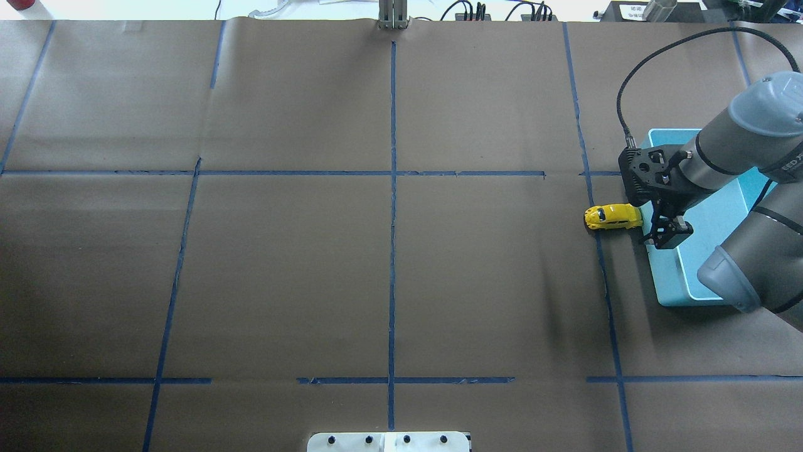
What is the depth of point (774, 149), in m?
0.489
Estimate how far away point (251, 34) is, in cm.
101.8
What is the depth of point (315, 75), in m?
0.981
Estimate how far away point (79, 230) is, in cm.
85.0
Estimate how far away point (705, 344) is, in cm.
78.7
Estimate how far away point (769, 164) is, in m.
0.502
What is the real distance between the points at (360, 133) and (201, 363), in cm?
53.4
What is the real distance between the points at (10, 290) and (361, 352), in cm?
64.9
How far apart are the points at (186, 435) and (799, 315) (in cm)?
86.8
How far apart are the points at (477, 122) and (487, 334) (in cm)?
44.6
